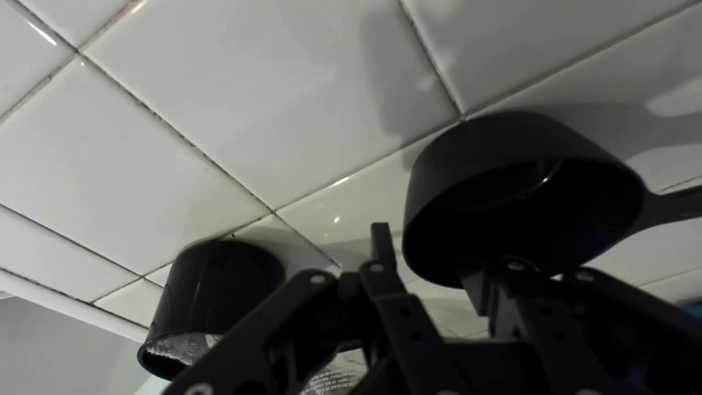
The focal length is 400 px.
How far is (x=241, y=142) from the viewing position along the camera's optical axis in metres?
0.189

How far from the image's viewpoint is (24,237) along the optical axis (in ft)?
0.758

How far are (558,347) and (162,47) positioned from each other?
16.2 cm

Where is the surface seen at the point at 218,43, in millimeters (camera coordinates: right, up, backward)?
(-52, 60, -154)

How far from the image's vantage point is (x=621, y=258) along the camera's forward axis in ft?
0.916

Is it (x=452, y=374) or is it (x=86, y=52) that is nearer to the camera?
(x=452, y=374)

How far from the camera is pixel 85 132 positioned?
18.0cm

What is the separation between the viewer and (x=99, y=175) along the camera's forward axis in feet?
0.653

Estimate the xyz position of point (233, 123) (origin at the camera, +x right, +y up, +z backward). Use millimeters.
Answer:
(-54, 35, -181)

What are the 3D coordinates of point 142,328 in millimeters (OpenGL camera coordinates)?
(-167, -101, -318)

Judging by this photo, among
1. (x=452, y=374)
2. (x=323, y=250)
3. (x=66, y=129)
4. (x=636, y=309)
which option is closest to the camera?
(x=452, y=374)

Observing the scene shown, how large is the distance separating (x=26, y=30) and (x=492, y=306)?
7.53 inches

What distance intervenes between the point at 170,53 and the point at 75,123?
6.0 centimetres

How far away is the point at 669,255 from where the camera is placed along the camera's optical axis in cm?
27.8

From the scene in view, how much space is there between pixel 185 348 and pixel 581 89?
0.763 ft

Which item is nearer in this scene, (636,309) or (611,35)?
(636,309)

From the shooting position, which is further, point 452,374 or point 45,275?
point 45,275

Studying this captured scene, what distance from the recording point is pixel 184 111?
0.573ft

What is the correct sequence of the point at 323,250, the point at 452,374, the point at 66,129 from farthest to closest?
1. the point at 323,250
2. the point at 66,129
3. the point at 452,374

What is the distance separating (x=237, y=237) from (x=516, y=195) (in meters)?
0.160

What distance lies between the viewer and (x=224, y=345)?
92 mm

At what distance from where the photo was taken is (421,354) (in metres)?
0.082
